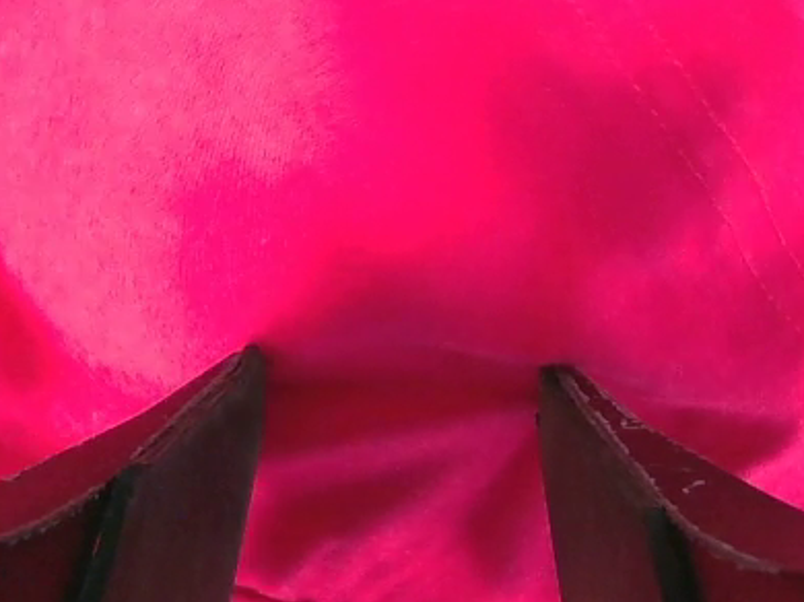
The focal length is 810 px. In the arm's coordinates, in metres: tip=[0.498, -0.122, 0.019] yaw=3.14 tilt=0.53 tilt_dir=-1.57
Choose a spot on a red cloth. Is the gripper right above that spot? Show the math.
Red cloth: at (431, 87)
Going straight down, the gripper lands at: (400, 367)
Error right in the picture ~ 0.006 m
Error up in the picture ~ 0.051 m
Picture right, in the arm's axes = (cos(yaw), sin(yaw)) = (cos(3.14), sin(3.14)) = (-1.000, 0.002)
Picture up, in the arm's axes = (-sin(yaw), cos(yaw)) = (-0.002, -1.000)
Move = error right * picture right + error up * picture up = 0.006 * (-1.000, 0.002) + 0.051 * (-0.002, -1.000) = (-0.006, -0.051) m
Goal = tip + move = (0.498, -0.122) + (-0.006, -0.051) = (0.492, -0.173) m
Distance to move = sqrt((-0.006)**2 + (-0.051)**2) = 0.051 m
Lined up (within 0.02 m)? 0.051 >= 0.02, so no
